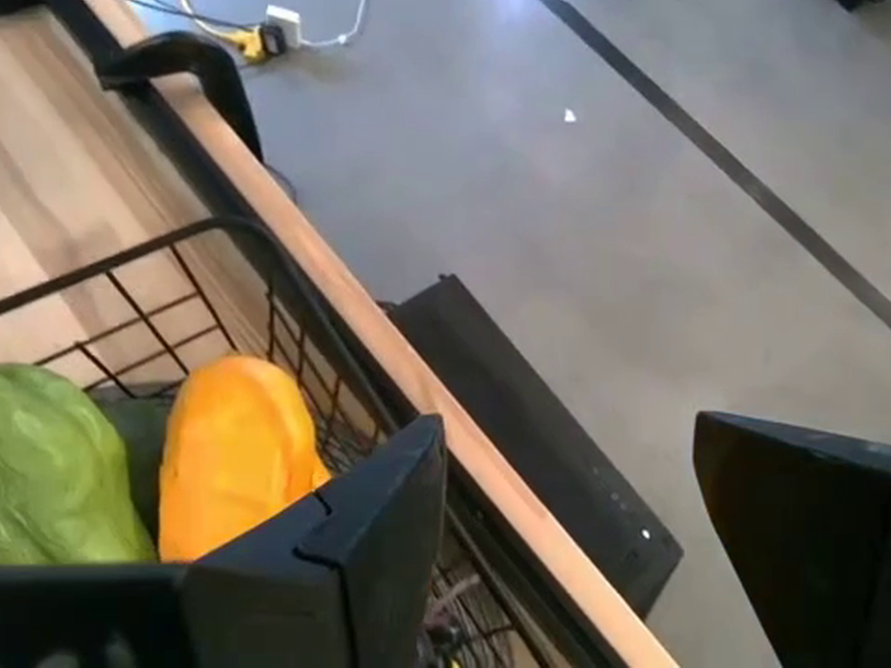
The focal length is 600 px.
### How far must the jaws travel forward to reach the level of the green fruit at <19, 480> (cm)?
6.9

### Can you see if the green fruit at <19, 480> is left of the fingertips? Yes or no?
yes

